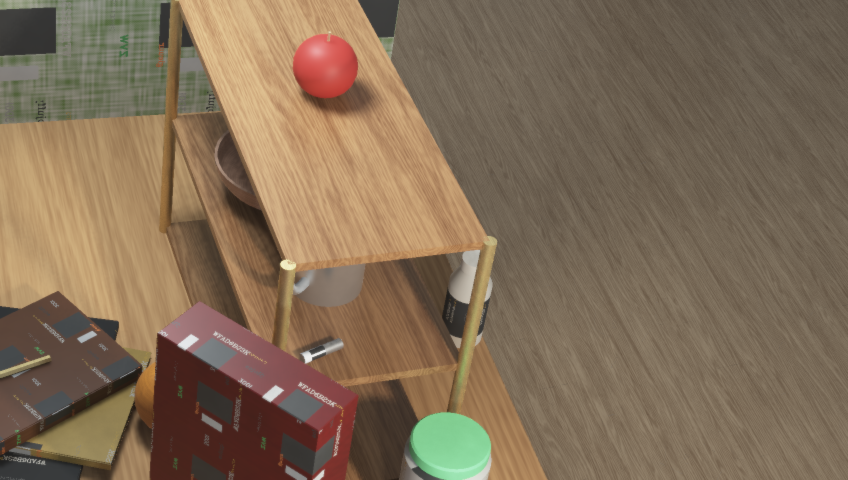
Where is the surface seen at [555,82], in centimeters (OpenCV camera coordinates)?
(27.0, -32.4, 351.6)

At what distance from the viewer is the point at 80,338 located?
176.6 centimetres

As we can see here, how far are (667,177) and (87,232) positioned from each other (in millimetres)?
1614

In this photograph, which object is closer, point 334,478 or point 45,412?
point 334,478

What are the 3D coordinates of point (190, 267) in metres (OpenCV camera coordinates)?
(-0.262, 0.031, 1.917)

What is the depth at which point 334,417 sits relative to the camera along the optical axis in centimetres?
139.8

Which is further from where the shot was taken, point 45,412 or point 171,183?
point 171,183

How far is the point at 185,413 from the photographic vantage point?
4.846 feet

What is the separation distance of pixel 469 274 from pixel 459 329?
7.3 cm

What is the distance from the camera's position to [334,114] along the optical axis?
165.5 centimetres

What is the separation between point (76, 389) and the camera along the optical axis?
67.33 inches

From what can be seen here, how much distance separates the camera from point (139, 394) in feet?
5.575

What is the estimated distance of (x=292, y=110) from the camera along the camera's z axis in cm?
165.0

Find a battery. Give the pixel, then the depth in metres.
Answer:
(321,350), 1.608 metres

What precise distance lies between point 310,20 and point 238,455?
520mm

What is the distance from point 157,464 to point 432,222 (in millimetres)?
330

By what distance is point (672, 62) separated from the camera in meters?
3.637
